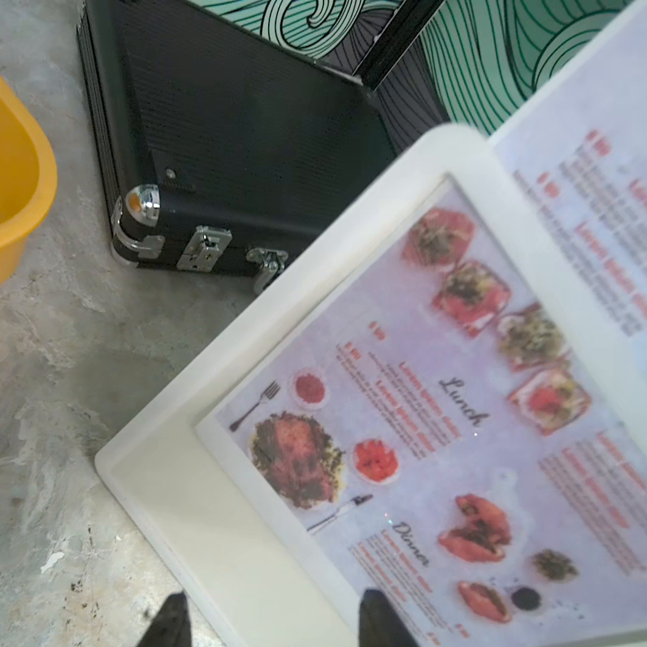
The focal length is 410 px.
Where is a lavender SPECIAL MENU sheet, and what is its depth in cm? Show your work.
Location: (425, 429)
Edges: (324, 303), (563, 643)
Size in the image = sqrt((563 - 324)**2 + (643 - 303)**2) = 416 px
Actual size ~ 13.9 cm
Depth = focal length * actual size / size in the image = 410 * 13.9 / 416 = 13.7 cm
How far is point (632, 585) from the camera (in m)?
0.128
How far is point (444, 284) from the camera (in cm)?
12.1
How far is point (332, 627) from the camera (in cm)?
19.0
